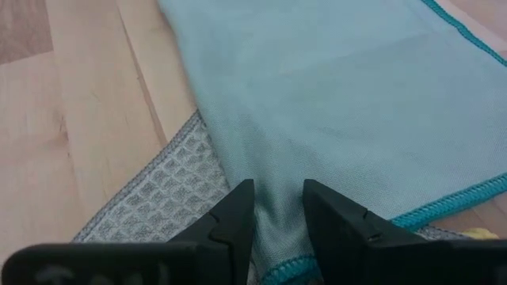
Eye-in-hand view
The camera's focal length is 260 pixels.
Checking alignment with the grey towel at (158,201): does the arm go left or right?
left

